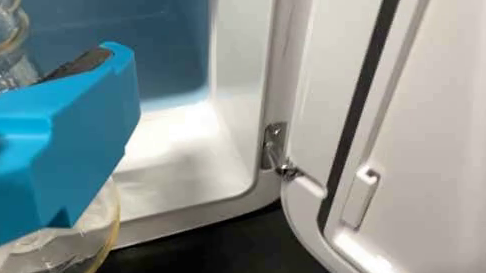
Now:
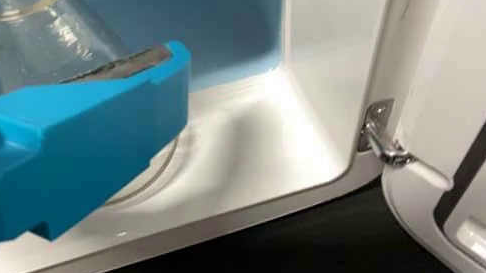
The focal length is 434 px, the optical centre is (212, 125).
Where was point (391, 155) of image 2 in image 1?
[283, 168]
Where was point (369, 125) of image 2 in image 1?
[268, 144]
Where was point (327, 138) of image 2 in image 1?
[239, 158]
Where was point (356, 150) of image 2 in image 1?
[259, 167]
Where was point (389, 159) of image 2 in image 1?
[282, 172]
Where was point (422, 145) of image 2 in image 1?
[305, 160]
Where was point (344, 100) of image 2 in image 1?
[250, 122]
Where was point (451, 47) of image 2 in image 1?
[317, 78]
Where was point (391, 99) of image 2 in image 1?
[284, 122]
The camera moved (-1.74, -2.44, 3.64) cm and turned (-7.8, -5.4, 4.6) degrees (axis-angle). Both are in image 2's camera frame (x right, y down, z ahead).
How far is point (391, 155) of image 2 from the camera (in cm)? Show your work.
Same point in image 1: (283, 168)
Lens distortion: small
Corrected for the turn = (283, 168) rotated by (7.8, 5.4, -4.6) degrees = (326, 101)
Disparity in x = 326 - 391 = -65 px
Pixels from centre = 326 - 212 = 114 px
Depth = (focal length * move right - pixels from centre * move ahead) / disparity = (434 * (-1.74) - 114 * 3.64) / (-65) = (-755.16 - 414.96) / (-65) = -1170.12 / (-65) = 18.0 cm
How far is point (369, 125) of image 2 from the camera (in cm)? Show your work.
Same point in image 1: (268, 144)
Lens distortion: small
Corrected for the turn = (268, 144) rotated by (7.8, 5.4, -4.6) degrees = (310, 78)
Disparity in x = 310 - 369 = -59 px
Pixels from centre = 310 - 212 = 98 px
Depth = (focal length * move right - pixels from centre * move ahead) / disparity = (434 * (-1.74) - 98 * 3.64) / (-59) = (-755.16 - 356.72) / (-59) = -1111.88 / (-59) = 18.8 cm
